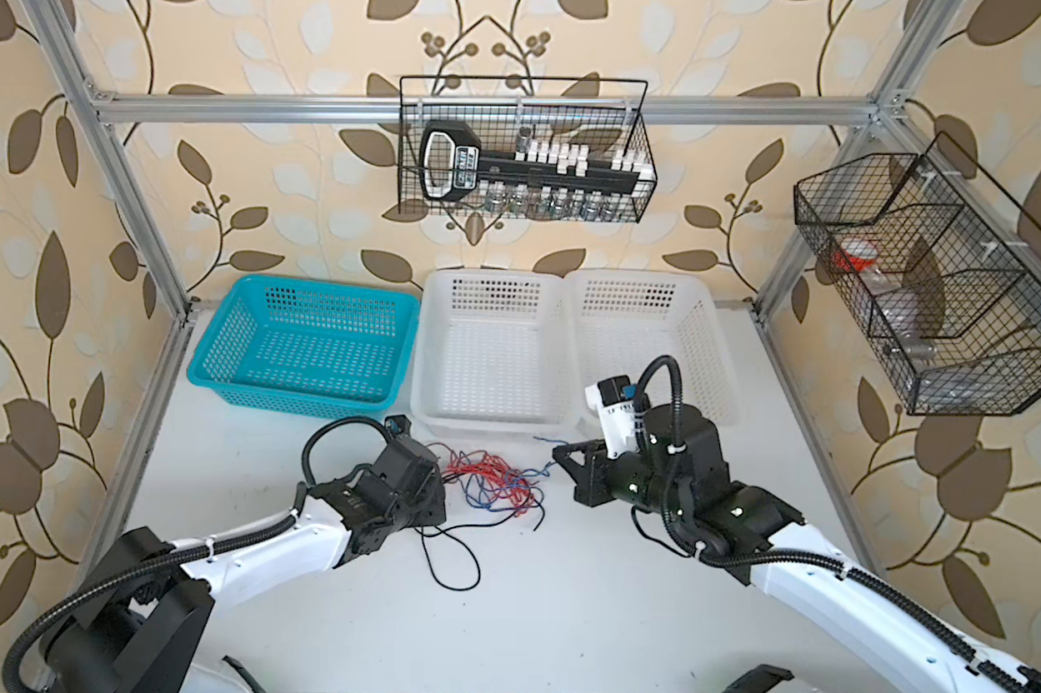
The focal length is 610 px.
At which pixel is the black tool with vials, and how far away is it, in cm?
(532, 176), 85.8 cm
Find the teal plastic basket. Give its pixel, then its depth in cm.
(330, 349), 115.8 cm
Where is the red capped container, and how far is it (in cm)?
(858, 254), 81.7 cm
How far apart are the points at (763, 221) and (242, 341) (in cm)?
96.8
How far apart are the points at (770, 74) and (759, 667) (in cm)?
81.1
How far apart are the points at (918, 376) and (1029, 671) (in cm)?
30.9
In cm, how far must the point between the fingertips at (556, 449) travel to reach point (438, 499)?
16.6
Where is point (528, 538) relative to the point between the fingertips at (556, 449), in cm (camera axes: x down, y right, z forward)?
14.7, -1.9, 11.0
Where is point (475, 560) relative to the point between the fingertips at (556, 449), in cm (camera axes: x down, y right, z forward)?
17.6, -9.9, 9.7
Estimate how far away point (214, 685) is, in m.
0.575
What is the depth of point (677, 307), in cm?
114.2
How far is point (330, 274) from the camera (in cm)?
120.5
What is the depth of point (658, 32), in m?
0.863
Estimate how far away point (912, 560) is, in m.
0.887
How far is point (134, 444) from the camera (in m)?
1.084
